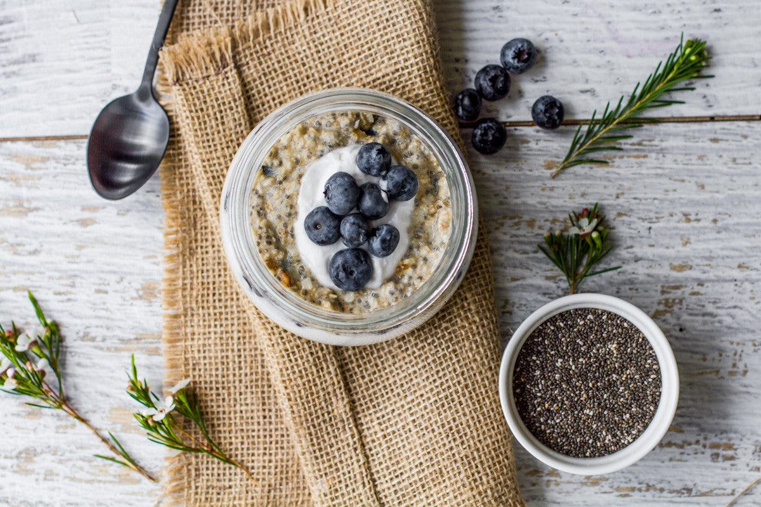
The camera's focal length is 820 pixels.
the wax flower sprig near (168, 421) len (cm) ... 6.9
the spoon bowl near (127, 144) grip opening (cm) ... 3.2
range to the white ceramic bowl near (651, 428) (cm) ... 33.5
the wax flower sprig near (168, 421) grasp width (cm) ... 2.5
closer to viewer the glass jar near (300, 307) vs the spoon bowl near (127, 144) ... glass jar
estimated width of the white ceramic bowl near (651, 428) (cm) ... 7.2
